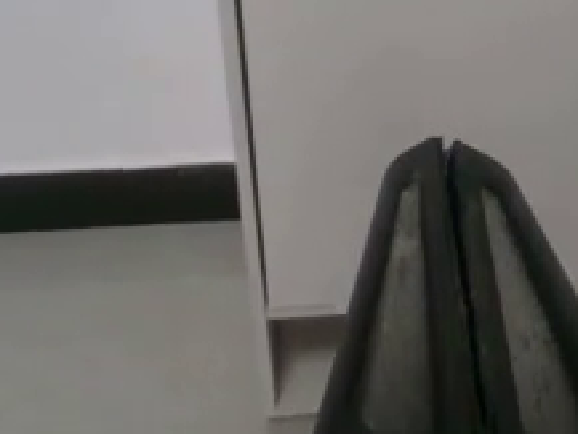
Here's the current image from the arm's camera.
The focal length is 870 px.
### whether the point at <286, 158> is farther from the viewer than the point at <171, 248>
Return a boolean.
false

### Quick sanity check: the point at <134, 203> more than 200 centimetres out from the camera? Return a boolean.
false

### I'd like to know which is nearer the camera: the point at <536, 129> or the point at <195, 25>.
the point at <536, 129>

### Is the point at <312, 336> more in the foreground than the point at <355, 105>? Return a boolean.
false

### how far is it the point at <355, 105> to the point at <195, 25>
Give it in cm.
31 centimetres

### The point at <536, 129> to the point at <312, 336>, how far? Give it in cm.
32 centimetres

